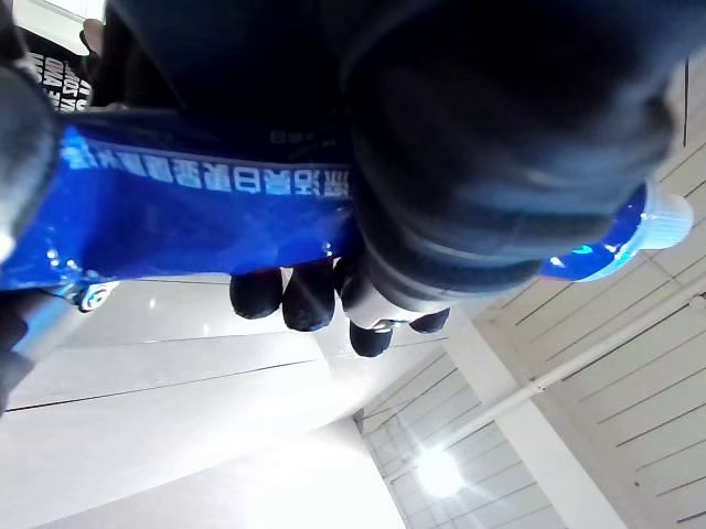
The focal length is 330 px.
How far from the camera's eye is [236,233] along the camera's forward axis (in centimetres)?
8.3

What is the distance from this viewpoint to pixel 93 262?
0.253ft

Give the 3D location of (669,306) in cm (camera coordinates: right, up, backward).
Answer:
(150.3, -13.1, -159.6)

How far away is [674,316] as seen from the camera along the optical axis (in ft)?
5.320

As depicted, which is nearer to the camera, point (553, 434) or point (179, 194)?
point (179, 194)

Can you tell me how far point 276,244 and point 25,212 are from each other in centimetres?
4.9

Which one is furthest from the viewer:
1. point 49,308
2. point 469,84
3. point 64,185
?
point 49,308

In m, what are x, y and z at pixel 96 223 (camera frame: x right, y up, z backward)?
(-0.059, 0.013, -0.074)

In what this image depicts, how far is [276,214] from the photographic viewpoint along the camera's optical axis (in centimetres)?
8.3

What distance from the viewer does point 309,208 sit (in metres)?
0.084

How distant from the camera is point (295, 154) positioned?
0.071 metres

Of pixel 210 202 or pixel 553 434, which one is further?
pixel 553 434

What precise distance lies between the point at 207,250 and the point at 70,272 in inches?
1.18

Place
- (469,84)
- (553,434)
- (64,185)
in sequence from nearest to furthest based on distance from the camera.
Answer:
(469,84) < (64,185) < (553,434)

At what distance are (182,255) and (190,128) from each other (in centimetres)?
3.1

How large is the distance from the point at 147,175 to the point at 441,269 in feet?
0.214

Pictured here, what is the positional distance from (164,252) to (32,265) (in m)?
0.027

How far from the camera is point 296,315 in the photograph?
0.125 meters

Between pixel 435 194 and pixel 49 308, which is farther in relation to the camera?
pixel 49 308

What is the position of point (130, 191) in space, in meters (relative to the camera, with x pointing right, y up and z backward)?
(-0.050, 0.019, -0.071)

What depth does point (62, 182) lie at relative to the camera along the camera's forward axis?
2.57 inches

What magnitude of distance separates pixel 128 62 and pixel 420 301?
0.090 m

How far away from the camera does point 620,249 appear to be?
0.119m
